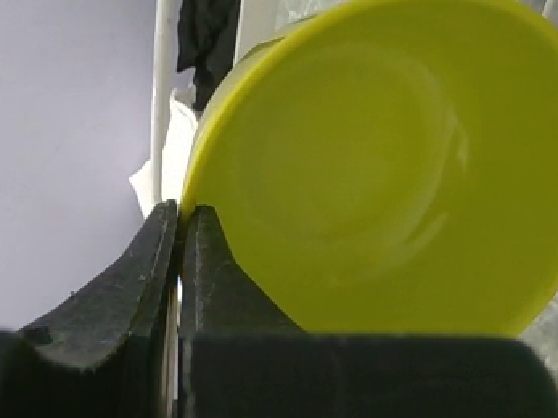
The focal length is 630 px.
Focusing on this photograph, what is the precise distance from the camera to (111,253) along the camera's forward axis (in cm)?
89.1

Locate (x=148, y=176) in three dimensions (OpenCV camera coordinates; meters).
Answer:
(-0.172, -0.043, 0.823)

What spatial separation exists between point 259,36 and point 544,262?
12.9cm

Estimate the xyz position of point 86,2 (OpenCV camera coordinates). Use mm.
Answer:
(-225, -241, 699)

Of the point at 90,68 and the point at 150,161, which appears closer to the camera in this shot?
the point at 90,68

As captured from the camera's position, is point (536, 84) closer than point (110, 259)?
Yes

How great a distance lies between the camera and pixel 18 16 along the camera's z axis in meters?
0.683

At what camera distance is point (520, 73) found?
0.158 metres

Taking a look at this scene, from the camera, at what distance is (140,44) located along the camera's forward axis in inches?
29.39

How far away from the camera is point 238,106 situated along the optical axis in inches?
5.29

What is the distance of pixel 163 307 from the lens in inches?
3.44

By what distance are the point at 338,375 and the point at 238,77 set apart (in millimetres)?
115

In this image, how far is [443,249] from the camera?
7.59 inches

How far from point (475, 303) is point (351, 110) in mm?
63

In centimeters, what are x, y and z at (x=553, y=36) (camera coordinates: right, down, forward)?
(6.0, -3.8, 14.2)

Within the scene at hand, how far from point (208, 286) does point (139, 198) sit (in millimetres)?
765

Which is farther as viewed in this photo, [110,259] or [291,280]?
[110,259]

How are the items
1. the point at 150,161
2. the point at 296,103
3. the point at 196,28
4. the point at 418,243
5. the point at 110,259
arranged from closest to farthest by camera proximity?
1. the point at 296,103
2. the point at 418,243
3. the point at 196,28
4. the point at 150,161
5. the point at 110,259

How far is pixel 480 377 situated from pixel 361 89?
148 mm

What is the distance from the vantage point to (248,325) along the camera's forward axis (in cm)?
8.2

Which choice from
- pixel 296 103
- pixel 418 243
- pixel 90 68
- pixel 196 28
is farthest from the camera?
pixel 90 68

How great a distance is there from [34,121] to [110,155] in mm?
107

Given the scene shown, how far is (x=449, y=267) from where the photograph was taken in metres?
0.190
